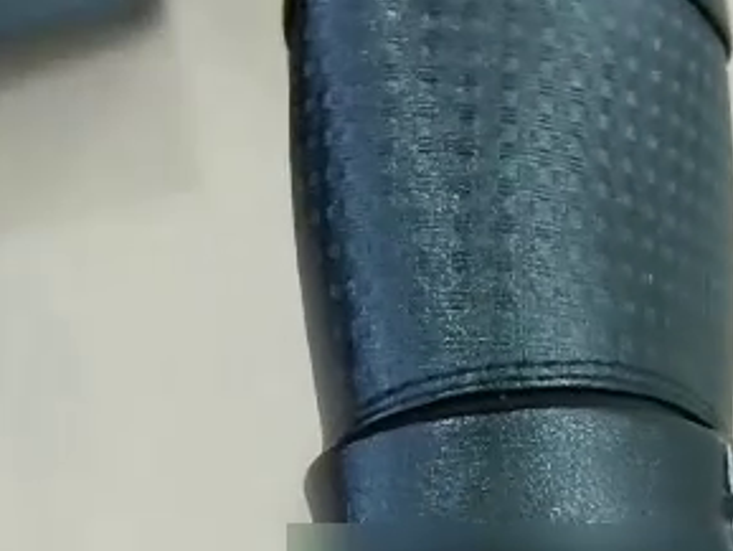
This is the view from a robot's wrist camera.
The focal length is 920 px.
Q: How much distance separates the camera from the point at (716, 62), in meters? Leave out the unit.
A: 0.138
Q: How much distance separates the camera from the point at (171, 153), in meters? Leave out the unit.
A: 0.387
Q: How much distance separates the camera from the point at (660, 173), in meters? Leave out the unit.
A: 0.125
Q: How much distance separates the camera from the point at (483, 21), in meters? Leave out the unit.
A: 0.125
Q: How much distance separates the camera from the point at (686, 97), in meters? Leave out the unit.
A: 0.131
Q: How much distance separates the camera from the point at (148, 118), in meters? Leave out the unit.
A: 0.388
